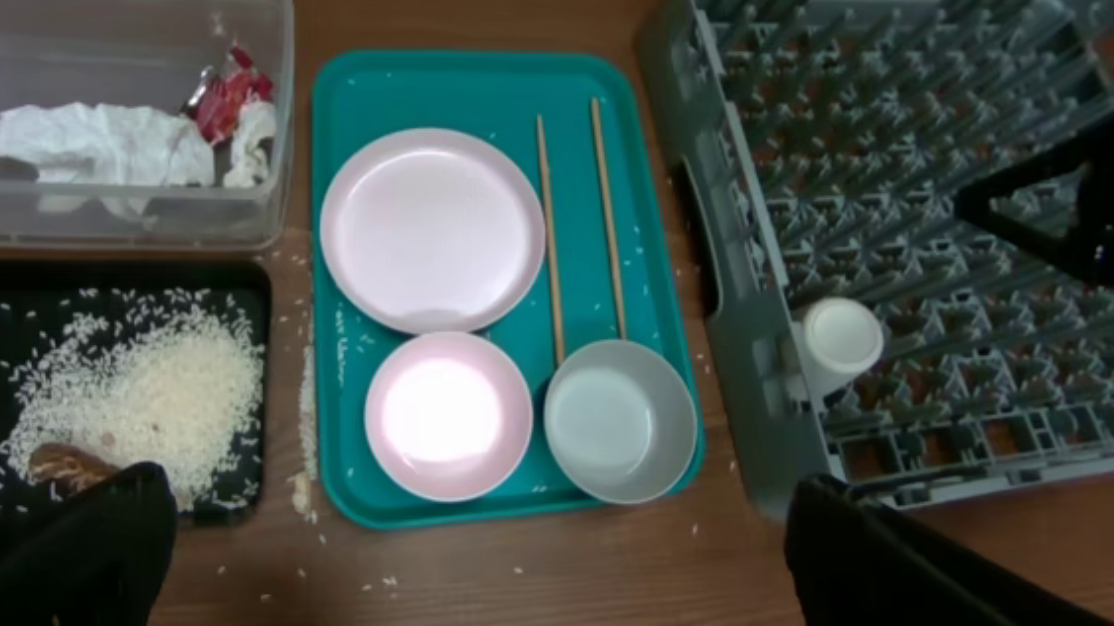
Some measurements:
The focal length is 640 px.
[request] The white bowl at (x=621, y=415) stays where it is. Does the plate at (x=431, y=214) need to move up or down in the image to get there?
Options: down | up
[reply] down
[request] is the white bowl at (x=621, y=415) less than 90 mm across
Options: No | Yes
[reply] No
[request] Robot gripper fingers open to 130 mm: is the white cup at (x=840, y=340) too wide to fit between them?
Options: Yes | No
[reply] No
[request] Relative to the plate at (x=431, y=214), tell me if the white bowl at (x=621, y=415) is right or left in the image.
Options: left | right
[reply] right
[request] For the plate at (x=431, y=214) to end up at the white cup at (x=840, y=340), does it shift right or left?
Options: left | right
[reply] right
[request] To get to the tray at (x=388, y=91) in this view, which way must the white cup at (x=840, y=340) slide, left or right?
Options: right | left
[reply] left
